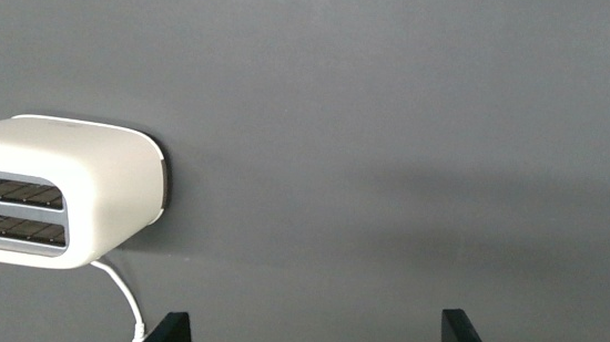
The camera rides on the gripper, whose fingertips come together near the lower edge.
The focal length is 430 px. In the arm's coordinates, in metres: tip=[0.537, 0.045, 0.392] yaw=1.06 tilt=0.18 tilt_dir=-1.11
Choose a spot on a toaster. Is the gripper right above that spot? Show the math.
Toaster: pixel (77, 188)
Spot straight below the gripper: (368, 151)
Error right in the image ≈ -0.281 m
Error up in the image ≈ -0.007 m
Image right, in the arm's axes = (cos(yaw), sin(yaw)) = (cos(1.06), sin(1.06)) = (0.489, 0.872)
Image up, in the arm's axes = (-sin(yaw), cos(yaw)) = (-0.872, 0.489)
Move = error right × image right + error up × image up = -0.281 × (0.489, 0.872) + (-0.007) × (-0.872, 0.489) = (-0.131, -0.248) m
Target = tip + move = (0.537, 0.045) + (-0.131, -0.248) = (0.406, -0.203) m
Length of the move = √((-0.131)² + (-0.248)²) = 0.280 m
Lined up (within 0.02 m)? 0.280 ≥ 0.02, so no
